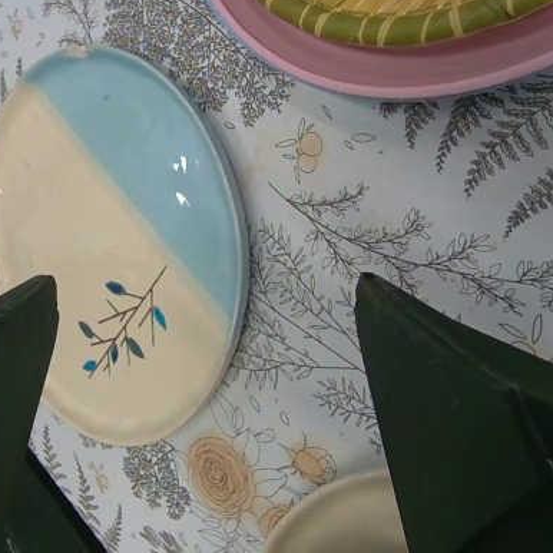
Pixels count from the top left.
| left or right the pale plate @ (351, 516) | Right. |
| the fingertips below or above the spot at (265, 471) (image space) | Above. |
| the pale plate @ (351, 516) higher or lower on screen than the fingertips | Lower. |
